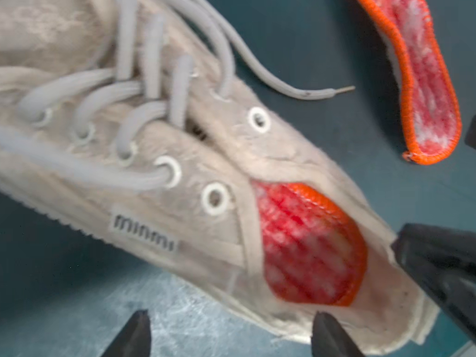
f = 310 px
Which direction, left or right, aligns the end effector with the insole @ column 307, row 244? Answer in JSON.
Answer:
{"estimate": "right"}
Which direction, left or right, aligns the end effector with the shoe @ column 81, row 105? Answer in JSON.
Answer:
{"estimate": "left"}
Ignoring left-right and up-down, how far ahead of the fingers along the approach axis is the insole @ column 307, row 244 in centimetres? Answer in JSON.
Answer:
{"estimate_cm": 3.0}
